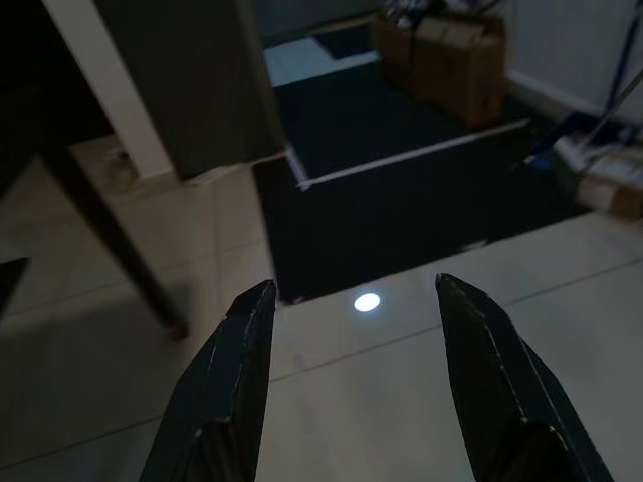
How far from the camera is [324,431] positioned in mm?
866

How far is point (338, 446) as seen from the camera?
2.759 ft

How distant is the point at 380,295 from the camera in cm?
109.9

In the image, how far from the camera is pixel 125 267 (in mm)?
945

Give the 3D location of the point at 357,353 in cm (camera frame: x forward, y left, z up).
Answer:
(98.2, -7.5, -27.5)

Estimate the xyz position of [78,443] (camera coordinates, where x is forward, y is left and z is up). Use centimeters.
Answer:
(93.2, 56.3, -46.7)

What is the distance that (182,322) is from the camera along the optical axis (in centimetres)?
110.2

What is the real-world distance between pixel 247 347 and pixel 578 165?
4.576ft

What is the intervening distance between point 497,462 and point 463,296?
1.34 inches

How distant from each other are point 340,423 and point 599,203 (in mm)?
951

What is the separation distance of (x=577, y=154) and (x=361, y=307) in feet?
2.709

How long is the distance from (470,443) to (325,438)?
0.855 meters

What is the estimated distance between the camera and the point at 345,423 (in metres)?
0.870

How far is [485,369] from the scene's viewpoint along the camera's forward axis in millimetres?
80

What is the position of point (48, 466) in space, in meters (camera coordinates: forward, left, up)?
(0.905, 0.612, -0.504)

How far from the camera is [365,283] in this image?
114.1cm

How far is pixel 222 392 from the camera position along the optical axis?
0.229 ft

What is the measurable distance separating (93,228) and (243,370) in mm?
940
